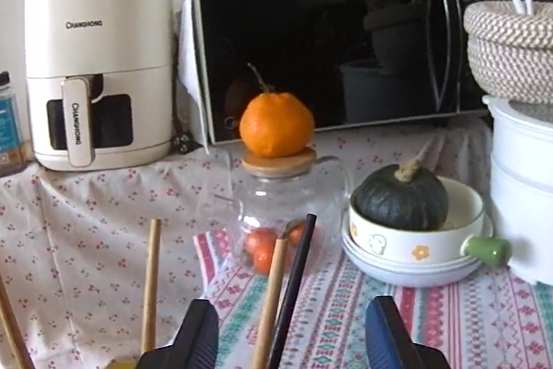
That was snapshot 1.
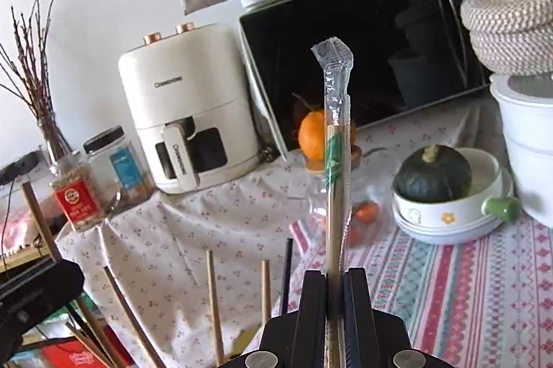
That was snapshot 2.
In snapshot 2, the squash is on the right.
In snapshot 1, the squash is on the right.
